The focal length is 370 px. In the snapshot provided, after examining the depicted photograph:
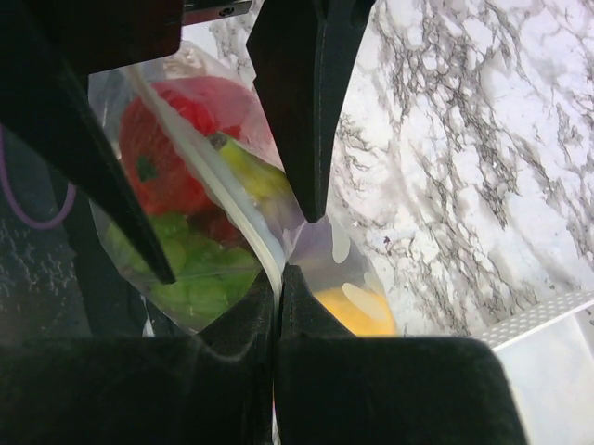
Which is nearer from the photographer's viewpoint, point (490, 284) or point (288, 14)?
point (288, 14)

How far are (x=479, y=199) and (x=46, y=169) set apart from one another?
548 mm

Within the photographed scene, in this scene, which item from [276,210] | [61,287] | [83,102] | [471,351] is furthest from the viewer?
[61,287]

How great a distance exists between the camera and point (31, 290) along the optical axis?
400mm

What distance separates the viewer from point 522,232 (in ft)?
1.638

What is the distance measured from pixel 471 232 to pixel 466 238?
12 mm

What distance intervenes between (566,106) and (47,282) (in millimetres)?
740

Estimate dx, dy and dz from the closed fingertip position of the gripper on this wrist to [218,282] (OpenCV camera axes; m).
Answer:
(-0.032, 0.007, 0.022)

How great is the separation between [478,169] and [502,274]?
0.148m

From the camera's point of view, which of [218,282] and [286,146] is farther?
[218,282]

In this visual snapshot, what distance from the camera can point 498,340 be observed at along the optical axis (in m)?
0.408

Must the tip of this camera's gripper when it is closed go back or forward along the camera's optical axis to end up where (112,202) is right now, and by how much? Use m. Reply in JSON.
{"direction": "back", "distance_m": 0.050}

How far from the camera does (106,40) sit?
0.112 meters

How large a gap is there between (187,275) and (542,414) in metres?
0.516

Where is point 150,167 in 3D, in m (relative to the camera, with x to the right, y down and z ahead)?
(-0.067, -0.026, 0.162)

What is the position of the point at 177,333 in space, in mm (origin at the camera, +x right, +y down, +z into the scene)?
(-141, 124, 417)

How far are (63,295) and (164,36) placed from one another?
1.263ft

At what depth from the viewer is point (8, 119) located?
0.075 m

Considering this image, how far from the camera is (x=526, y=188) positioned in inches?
20.11

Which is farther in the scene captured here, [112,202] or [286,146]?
[286,146]

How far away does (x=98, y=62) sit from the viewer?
121 millimetres

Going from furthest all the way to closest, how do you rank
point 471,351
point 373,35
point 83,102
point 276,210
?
point 373,35 → point 276,210 → point 83,102 → point 471,351

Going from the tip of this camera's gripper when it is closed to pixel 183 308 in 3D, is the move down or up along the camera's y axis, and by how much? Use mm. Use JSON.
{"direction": "down", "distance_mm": 21}

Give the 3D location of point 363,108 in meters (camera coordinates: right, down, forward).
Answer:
(0.086, -0.157, 0.491)

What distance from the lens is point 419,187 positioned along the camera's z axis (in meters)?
0.486

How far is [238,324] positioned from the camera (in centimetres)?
8.4

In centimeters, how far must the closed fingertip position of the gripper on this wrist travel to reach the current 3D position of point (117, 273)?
33.7
